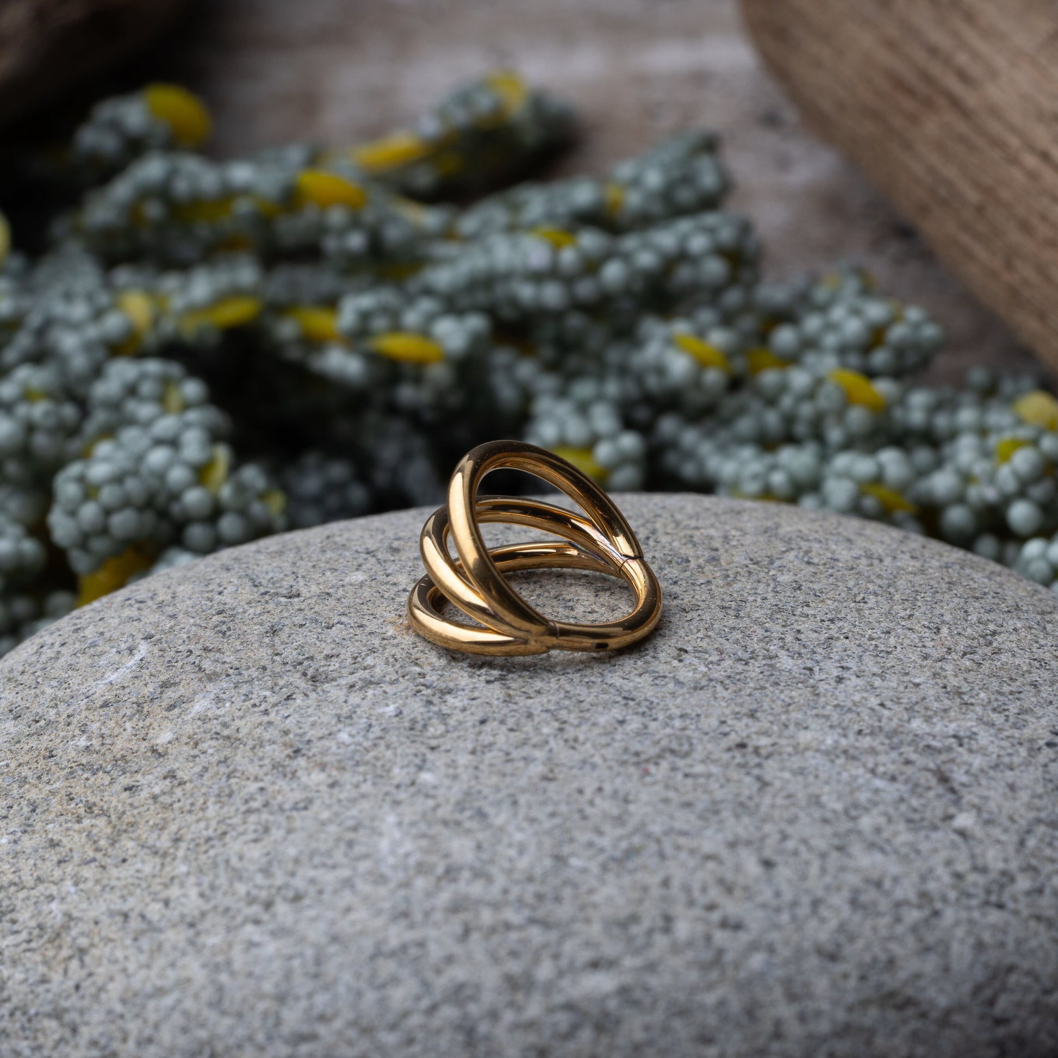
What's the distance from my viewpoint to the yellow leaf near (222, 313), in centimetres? approx. 10.2 cm
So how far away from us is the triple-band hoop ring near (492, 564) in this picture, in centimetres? approx. 7.1 cm
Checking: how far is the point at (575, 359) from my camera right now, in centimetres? approx. 10.5 cm
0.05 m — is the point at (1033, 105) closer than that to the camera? nope
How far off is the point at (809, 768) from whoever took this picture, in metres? approx. 0.067 m
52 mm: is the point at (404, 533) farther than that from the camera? yep
